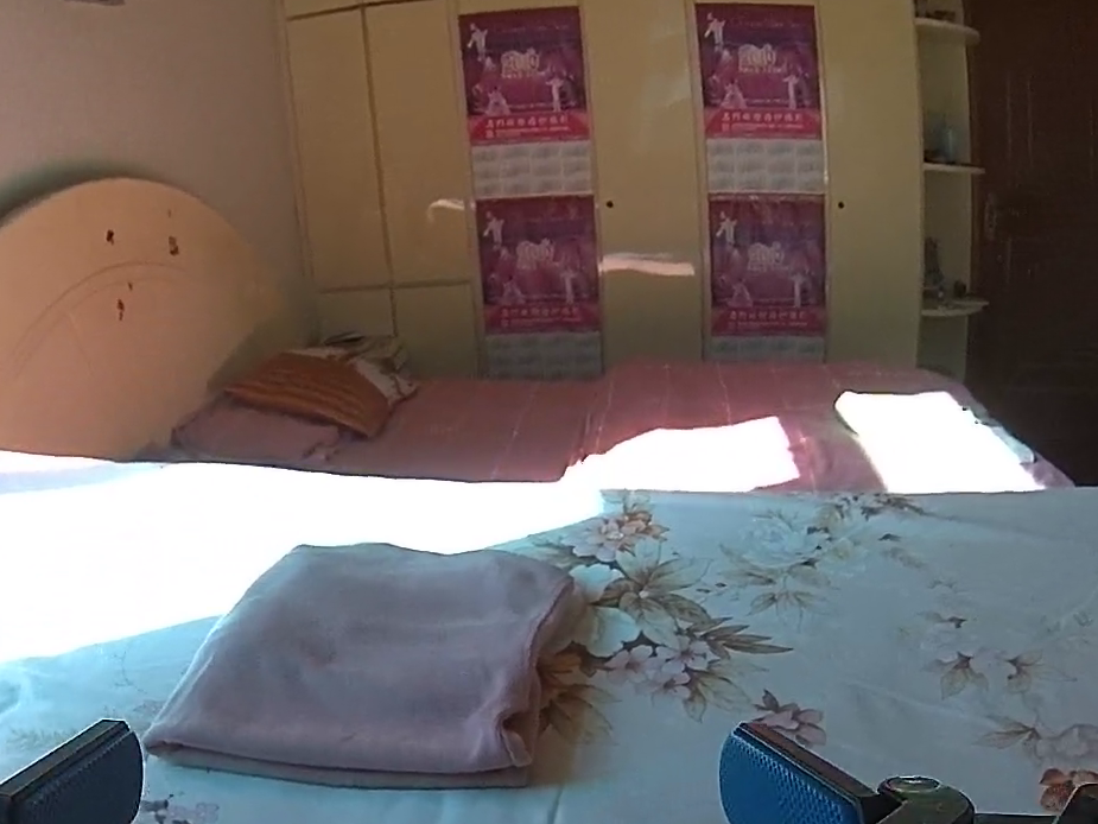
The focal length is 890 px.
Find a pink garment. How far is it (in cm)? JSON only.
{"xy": [372, 667], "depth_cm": 56.4}
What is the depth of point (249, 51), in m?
2.348
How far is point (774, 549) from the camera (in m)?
0.721
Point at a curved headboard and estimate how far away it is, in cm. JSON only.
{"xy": [108, 303], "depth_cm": 171.6}
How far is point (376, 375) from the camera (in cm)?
226.5
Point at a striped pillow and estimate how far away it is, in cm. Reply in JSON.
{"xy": [292, 384], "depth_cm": 210.5}
